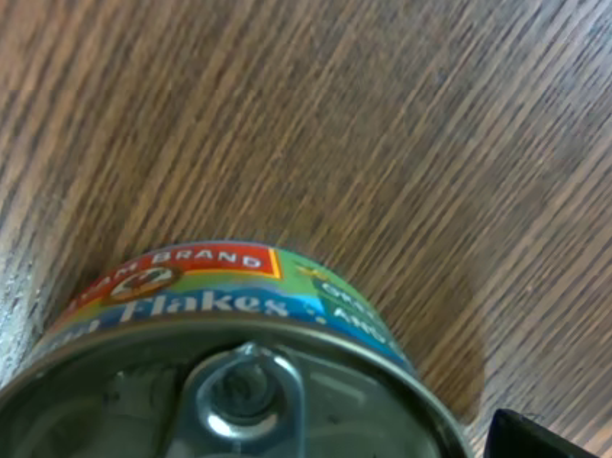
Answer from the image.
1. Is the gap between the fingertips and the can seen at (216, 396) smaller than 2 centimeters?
No
